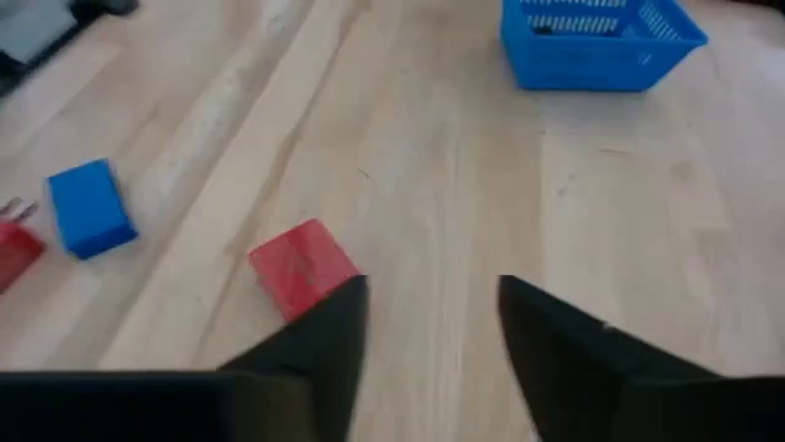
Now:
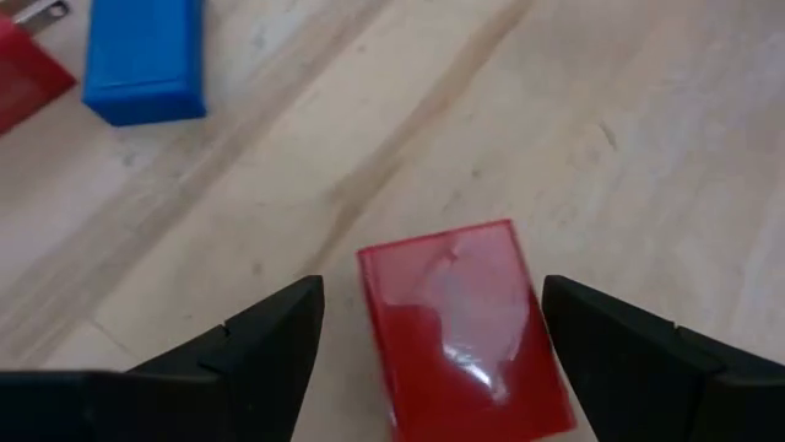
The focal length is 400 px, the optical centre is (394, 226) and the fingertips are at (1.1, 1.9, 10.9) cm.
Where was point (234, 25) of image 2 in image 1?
[140, 187]
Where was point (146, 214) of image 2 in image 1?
[120, 297]
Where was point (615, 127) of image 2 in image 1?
[365, 169]
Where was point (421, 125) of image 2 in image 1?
[265, 199]
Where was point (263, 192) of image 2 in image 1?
[186, 263]
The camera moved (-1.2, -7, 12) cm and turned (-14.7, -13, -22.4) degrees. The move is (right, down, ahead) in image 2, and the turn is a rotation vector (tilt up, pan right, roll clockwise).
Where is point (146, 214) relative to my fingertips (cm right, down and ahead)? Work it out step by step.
In image 1: (120, 297)
Lens distortion: small
Without the rotation = (120, 297) rotated by (14.7, 13, 22.4) degrees = (245, 111)
Disparity in y = 111 - 214 = -103 px
Pixels from centre = 111 - 226 = -115 px
Depth = (focal length · move down - pixels from centre · move ahead) / disparity = (400 · (-7) - (-115) · 12) / (-103) = (-2800 - (-1380)) / (-103) = -1420 / (-103) = 13.8 cm
Right of the camera = (x - centre x) · depth / focal length = (146 - 394) · 13.8 / 400 = -8.6 cm
Down from the camera = (y - centre y) · depth / focal length = (214 - 226) · 13.8 / 400 = -0.4 cm
From the fingertips = (right, down, depth) - fingertips = (-8.6, -0.4, 13.8) - (1.1, 1.9, 10.9) = (-9.7, -2.3, 2.9) cm
Between the fingers? no
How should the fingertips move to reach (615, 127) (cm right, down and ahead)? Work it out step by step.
In image 1: (365, 169)
Lens distortion: small
Without the rotation = (365, 169) rotated by (14.7, 13, 22.4) degrees = (503, 69)
Disparity in x = 503 - 615 = -112 px
Pixels from centre = 503 - 394 = 109 px
Depth = (focal length · move right - pixels from centre · move ahead) / disparity = (400 · (-1.2) - 109 · 12) / (-112) = (-480 - 1308) / (-112) = -1788 / (-112) = 16.0 cm
Right of the camera = (x - centre x) · depth / focal length = (615 - 394) · 16.0 / 400 = 8.8 cm
Down from the camera = (y - centre y) · depth / focal length = (127 - 226) · 16.0 / 400 = -4.0 cm
From the fingertips = (right, down, depth) - fingertips = (8.8, -4.0, 16.0) - (1.1, 1.9, 10.9) = (7.7, -5.9, 5.1) cm
Between the fingers? no
